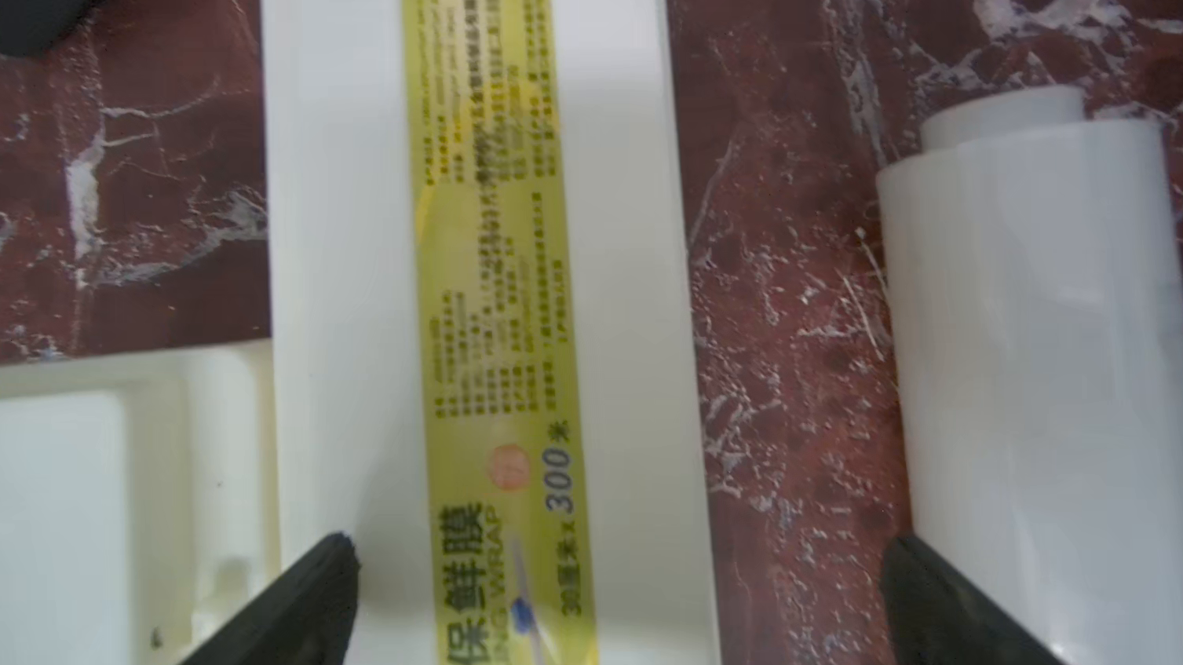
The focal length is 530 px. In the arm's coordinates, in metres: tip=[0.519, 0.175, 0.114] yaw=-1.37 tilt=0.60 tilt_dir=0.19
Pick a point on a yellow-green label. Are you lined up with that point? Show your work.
Yellow-green label: at (516, 641)
Where the gripper would land if lowered straight down: (620, 562)
Gap right in the image ≈ -0.018 m
Gap up in the image ≈ -0.014 m
Image right, in the arm's axes = (cos(yaw), sin(yaw)) = (cos(-1.37), sin(-1.37)) = (0.199, -0.980)
Image up, in the arm's axes = (-sin(yaw), cos(yaw)) = (0.980, 0.199)
Move = gap right × image right + gap up × image up = -0.018 × (0.199, -0.980) + (-0.014) × (0.980, 0.199) = (-0.017, 0.015) m
New position = tip + move = (0.519, 0.175) + (-0.017, 0.015) = (0.502, 0.190) m
Length of the move = √((-0.017)² + 0.015²) = 0.023 m
Lined up (within 0.02 m)? 0.023 ≥ 0.02, so no
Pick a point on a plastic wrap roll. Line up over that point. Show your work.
Plastic wrap roll: at (1040, 317)
Where the gripper would land if lowered straight down: (620, 562)
Gap right in the image ≈ 0.114 m
Gap up in the image ≈ 0.043 m
Image right, in the arm's axes = (cos(yaw), sin(yaw)) = (cos(-1.37), sin(-1.37)) = (0.199, -0.980)
Image up, in the arm's axes = (-sin(yaw), cos(yaw)) = (0.980, 0.199)
Move = gap right × image right + gap up × image up = 0.114 × (0.199, -0.980) + 0.043 × (0.980, 0.199) = (0.065, -0.103) m
New position = tip + move = (0.519, 0.175) + (0.065, -0.103) = (0.584, 0.072) m
Length of the move = √(0.065² + (-0.103)²) = 0.122 m
Already lined up (within 0.02 m)? 0.122 ≥ 0.02, so no
